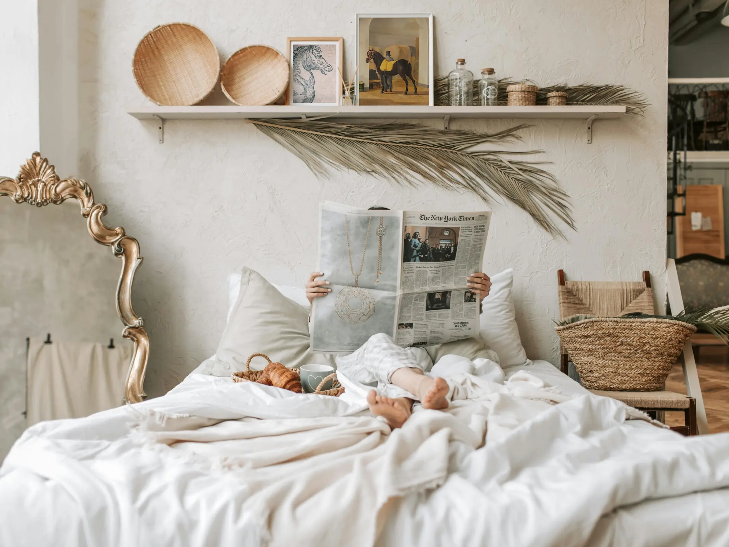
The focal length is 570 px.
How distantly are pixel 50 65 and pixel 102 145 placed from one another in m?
0.36

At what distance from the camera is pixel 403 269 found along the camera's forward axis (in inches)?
69.3

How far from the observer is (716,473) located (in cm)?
91

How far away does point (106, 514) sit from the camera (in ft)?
2.79

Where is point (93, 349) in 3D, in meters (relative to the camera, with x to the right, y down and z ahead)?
(-1.08, 0.30, 2.27)

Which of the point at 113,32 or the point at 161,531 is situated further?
the point at 113,32

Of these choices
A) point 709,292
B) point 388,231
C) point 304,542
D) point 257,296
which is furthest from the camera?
point 709,292

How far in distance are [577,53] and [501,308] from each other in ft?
3.65

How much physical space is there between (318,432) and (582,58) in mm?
2015

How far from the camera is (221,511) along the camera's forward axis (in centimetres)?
83

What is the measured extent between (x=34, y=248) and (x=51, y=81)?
698 mm

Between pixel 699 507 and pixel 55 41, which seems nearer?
pixel 699 507

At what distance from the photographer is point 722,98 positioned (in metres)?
2.67

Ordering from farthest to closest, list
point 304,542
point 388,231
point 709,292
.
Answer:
point 709,292 > point 388,231 > point 304,542

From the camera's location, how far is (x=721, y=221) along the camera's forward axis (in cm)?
281

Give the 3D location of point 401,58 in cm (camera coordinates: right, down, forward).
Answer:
(15, -89, 236)

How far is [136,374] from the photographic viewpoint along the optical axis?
2.28 metres

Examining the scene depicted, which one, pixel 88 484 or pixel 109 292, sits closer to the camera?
pixel 88 484

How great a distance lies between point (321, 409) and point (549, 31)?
192cm

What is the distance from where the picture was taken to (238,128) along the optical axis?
7.97ft

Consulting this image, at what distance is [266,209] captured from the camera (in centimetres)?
244

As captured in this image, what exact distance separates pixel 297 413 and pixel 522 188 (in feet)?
5.16

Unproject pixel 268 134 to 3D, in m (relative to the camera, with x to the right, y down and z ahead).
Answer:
(-0.41, -0.59, 2.42)
